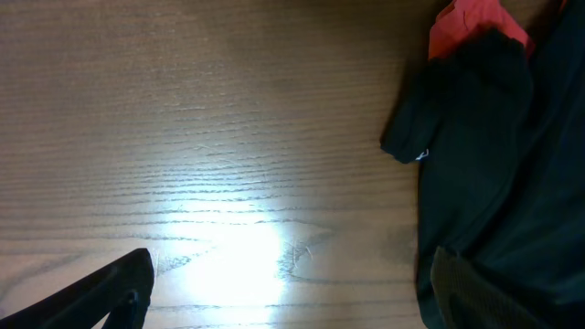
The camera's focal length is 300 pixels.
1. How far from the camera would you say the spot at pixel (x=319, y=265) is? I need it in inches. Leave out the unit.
9.6
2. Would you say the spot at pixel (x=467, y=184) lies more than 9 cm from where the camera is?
Yes
